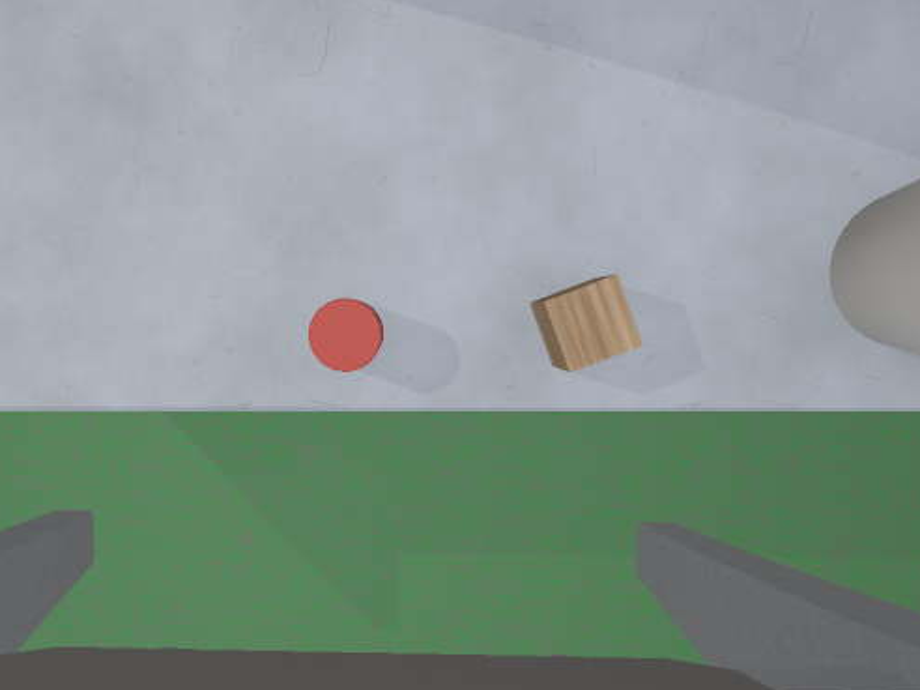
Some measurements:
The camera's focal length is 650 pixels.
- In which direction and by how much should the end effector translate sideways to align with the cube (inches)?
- 3.0 inches to the right
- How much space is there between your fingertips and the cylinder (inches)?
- 4.3 inches
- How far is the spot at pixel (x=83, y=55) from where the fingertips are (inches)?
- 8.9 inches
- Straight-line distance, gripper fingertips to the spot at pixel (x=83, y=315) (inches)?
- 7.1 inches
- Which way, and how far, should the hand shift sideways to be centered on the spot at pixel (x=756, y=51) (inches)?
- 5.6 inches to the right
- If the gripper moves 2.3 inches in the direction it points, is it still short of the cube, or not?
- yep
